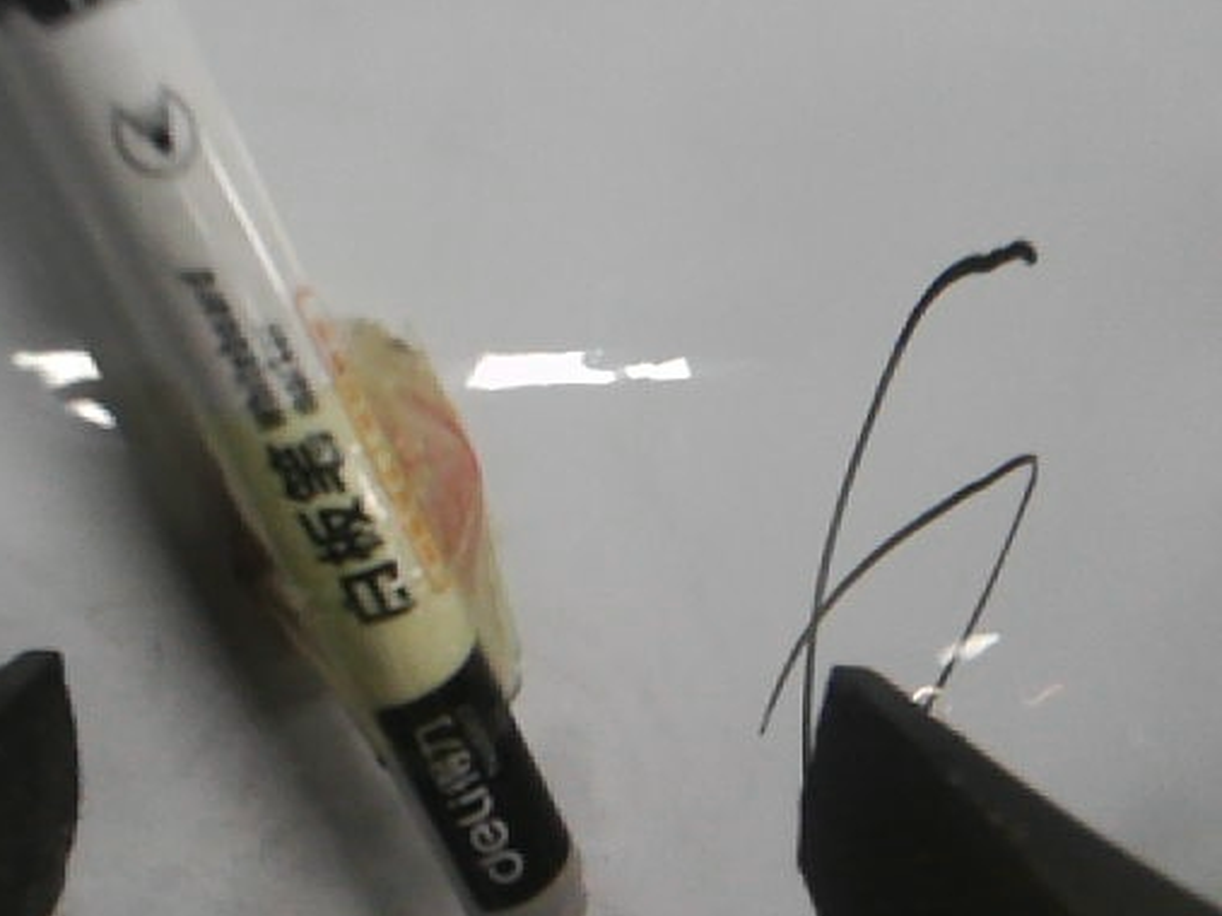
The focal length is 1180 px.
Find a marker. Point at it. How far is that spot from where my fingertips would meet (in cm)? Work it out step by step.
Where the fingertips would meet: pixel (448, 742), depth ~ 11.6 cm
Marker: pixel (138, 138), depth ~ 10.3 cm
Ahead = object depth - fingertip depth = 10.3 - 11.6 = -1.3 cm
Right of the fingertips ~ -2.7 cm
Down from the fingertips ~ -5.6 cm
Straight-line distance = sqrt(ahead**2 + right**2 + down**2) = sqrt((-1.3)**2 + (-2.7)**2 + (-5.6)**2) = 6.4 cm
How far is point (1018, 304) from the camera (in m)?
0.198
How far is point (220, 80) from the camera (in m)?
0.127
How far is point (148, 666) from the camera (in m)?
0.133
